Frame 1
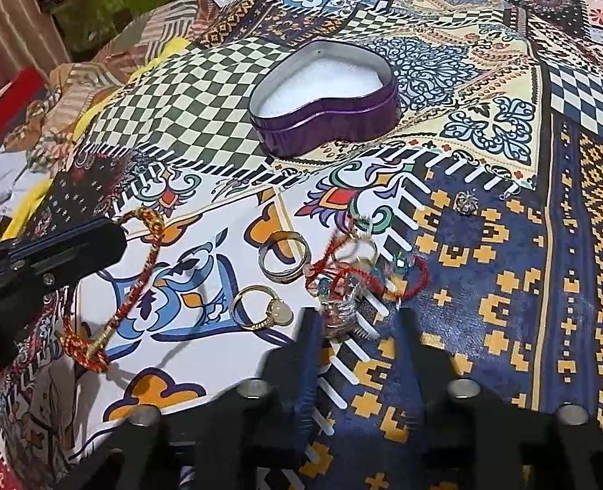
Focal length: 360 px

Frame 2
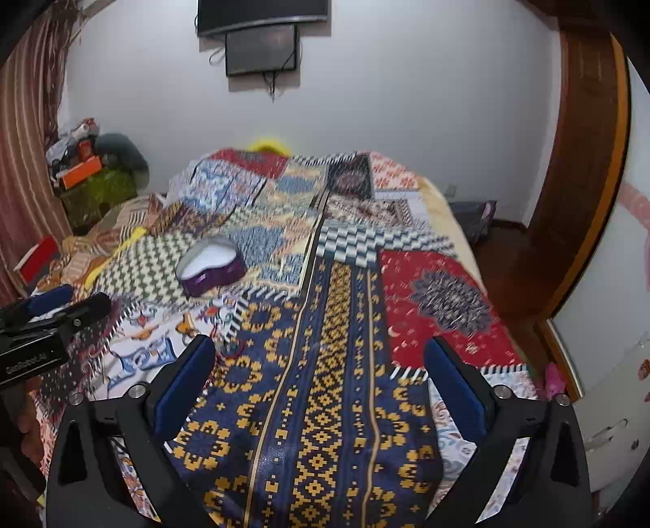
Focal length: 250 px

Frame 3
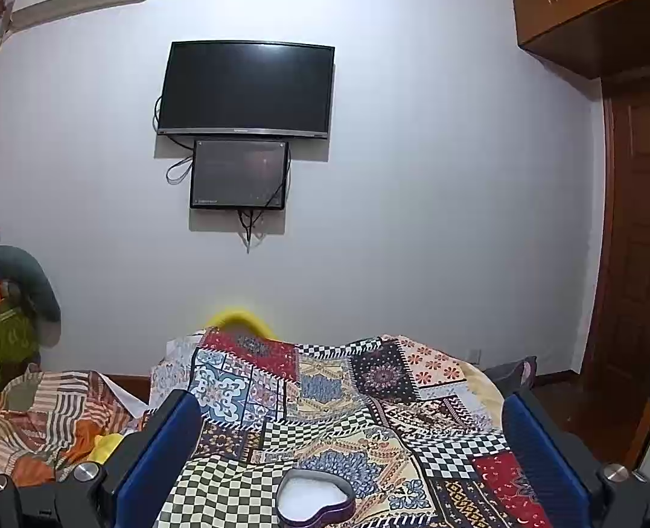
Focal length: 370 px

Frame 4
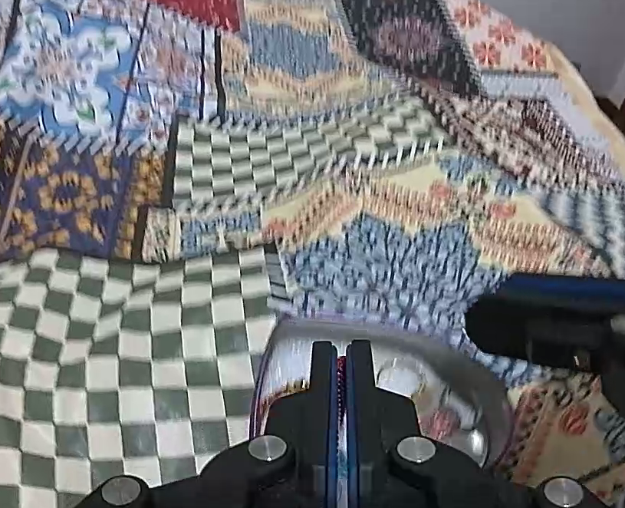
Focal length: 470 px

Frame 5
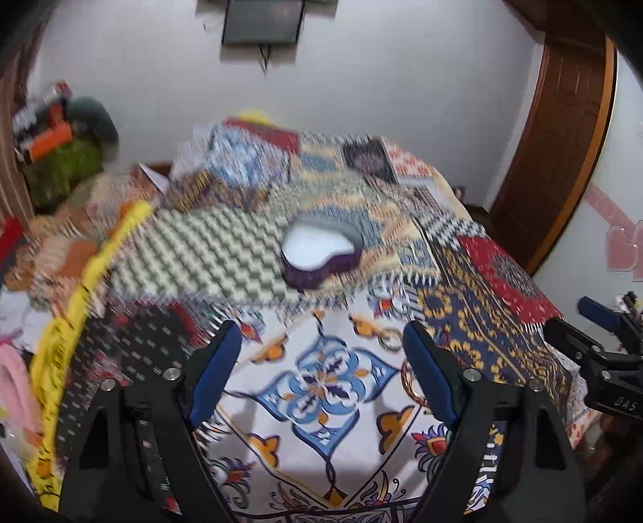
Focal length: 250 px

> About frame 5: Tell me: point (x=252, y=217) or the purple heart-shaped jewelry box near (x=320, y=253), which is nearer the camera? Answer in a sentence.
Out of point (x=252, y=217) and the purple heart-shaped jewelry box near (x=320, y=253), closest to the camera is the purple heart-shaped jewelry box near (x=320, y=253).
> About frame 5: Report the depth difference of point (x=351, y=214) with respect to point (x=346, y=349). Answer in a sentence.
The extra depth of point (x=351, y=214) over point (x=346, y=349) is 196 mm.
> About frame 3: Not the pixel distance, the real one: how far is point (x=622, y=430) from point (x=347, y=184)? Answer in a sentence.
distance from point (x=622, y=430) to point (x=347, y=184) is roughly 1948 mm
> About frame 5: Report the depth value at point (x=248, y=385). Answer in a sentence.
From where the picture was taken, point (x=248, y=385) is about 177 mm away.
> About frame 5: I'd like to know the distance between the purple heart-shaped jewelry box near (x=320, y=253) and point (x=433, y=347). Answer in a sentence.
A string stretched from the purple heart-shaped jewelry box near (x=320, y=253) to point (x=433, y=347) would measure 209 mm.
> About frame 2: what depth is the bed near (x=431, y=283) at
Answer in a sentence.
The bed near (x=431, y=283) lies at roughly 297 mm from the camera.
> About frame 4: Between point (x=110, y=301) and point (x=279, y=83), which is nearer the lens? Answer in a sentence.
Weighing point (x=279, y=83) against point (x=110, y=301) for camera distance, the nearer is point (x=110, y=301).
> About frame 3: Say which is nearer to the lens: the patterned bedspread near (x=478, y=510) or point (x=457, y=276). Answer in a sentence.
Between the patterned bedspread near (x=478, y=510) and point (x=457, y=276), the one closer to the camera is the patterned bedspread near (x=478, y=510).
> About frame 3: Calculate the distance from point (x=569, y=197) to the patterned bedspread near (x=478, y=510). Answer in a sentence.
As the crow flies, point (x=569, y=197) to the patterned bedspread near (x=478, y=510) is 2066 mm.
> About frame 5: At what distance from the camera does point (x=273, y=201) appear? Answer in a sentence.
From the lens, point (x=273, y=201) is about 468 mm away.
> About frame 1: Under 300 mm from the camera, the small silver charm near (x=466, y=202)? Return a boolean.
true
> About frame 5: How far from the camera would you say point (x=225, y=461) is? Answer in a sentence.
Seen from the camera, point (x=225, y=461) lies at a depth of 124 mm.
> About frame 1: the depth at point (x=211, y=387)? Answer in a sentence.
Along the camera's viewing axis, point (x=211, y=387) is 117 mm out.
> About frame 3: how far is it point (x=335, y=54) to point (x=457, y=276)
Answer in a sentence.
Between point (x=335, y=54) and point (x=457, y=276), the distance is 1217 mm.
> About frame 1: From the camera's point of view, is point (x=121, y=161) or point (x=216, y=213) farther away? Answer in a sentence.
Of the two, point (x=216, y=213) and point (x=121, y=161), the farther is point (x=121, y=161).
